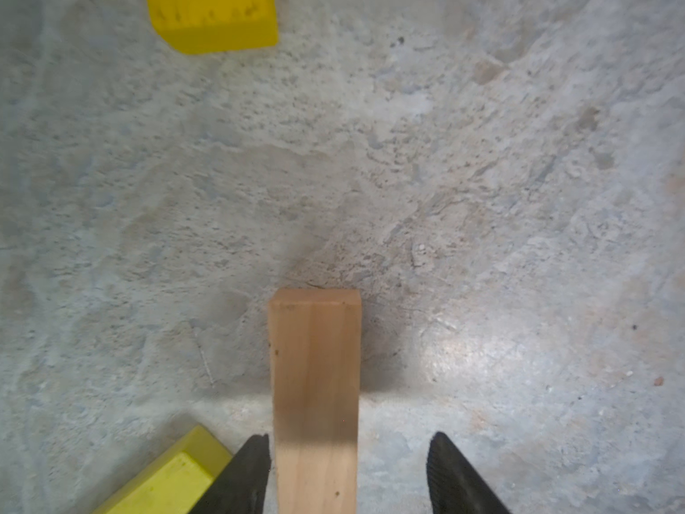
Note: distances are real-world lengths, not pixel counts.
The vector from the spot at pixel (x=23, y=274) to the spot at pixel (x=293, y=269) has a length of 90 mm.
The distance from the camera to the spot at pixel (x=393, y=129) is 89 mm.
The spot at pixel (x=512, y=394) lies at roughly 106 mm from the camera.
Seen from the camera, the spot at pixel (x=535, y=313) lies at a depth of 99 mm.
